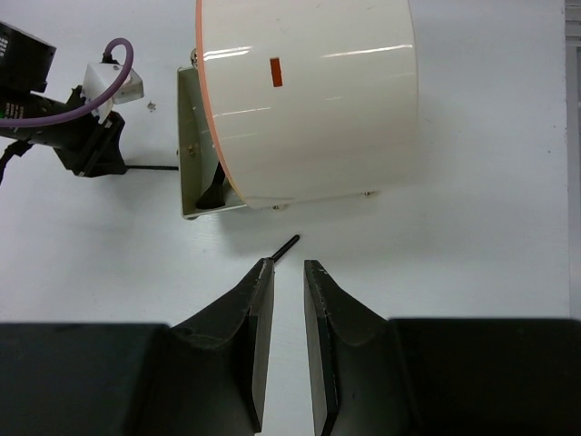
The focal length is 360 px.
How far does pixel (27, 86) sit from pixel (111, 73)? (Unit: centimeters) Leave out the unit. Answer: 8.8
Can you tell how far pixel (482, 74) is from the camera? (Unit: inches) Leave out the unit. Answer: 20.2
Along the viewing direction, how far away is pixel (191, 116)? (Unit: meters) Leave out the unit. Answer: 0.493
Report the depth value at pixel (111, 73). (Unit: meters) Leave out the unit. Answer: 0.423
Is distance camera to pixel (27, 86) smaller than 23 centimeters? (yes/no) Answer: no
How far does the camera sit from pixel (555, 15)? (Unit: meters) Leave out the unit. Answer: 0.525
